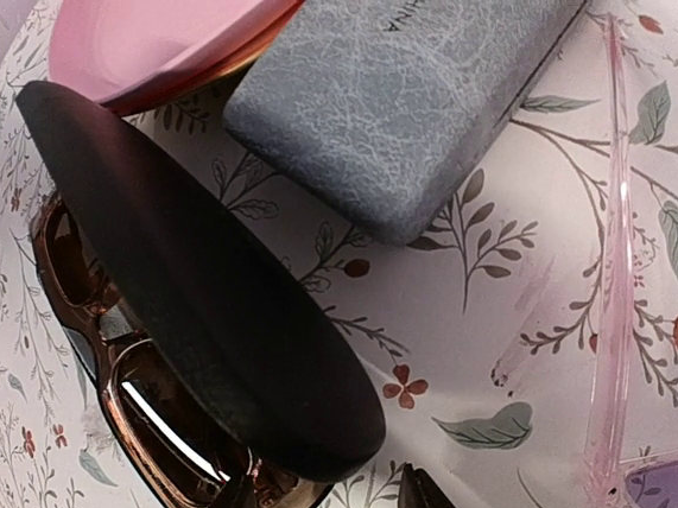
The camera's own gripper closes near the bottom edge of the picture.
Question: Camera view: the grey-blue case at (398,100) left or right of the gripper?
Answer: Right

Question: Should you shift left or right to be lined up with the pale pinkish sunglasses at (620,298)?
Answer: Right

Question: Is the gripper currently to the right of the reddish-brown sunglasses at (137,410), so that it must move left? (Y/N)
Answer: Y

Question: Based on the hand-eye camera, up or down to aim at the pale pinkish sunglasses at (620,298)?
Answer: Up

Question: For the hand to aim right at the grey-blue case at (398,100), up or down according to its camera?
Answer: Up

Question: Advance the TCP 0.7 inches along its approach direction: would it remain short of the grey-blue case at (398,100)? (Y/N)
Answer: Y

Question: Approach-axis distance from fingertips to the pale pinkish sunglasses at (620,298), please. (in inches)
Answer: Approximately 0.7 inches

